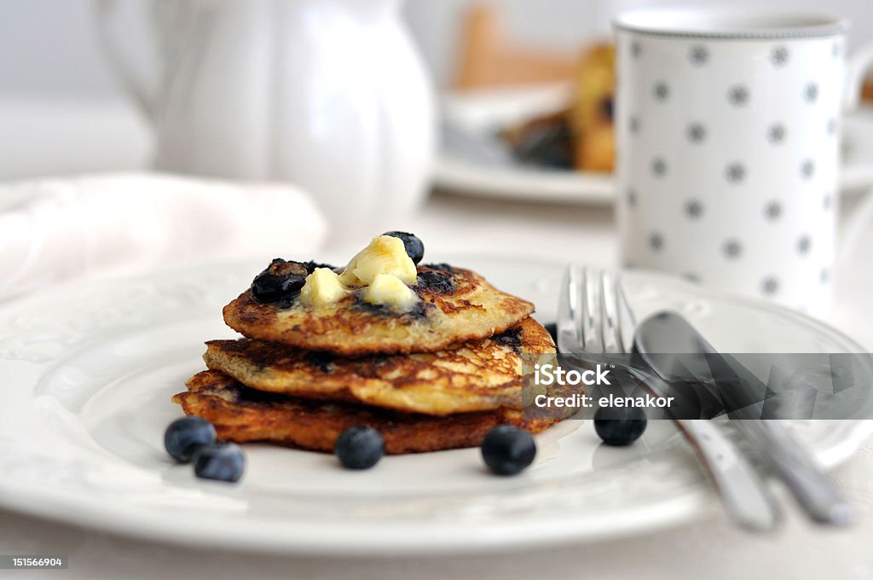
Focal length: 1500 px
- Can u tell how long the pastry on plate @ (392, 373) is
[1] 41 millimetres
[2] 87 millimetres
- 2
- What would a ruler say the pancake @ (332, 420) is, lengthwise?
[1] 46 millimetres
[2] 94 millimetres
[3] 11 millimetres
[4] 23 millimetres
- 2
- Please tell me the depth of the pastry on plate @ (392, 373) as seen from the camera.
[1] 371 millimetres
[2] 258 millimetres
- 1
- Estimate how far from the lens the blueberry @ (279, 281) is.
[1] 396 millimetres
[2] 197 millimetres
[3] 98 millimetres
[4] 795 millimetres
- 1
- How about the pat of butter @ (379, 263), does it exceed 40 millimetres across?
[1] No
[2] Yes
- 1
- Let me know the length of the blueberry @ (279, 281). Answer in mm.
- 16 millimetres
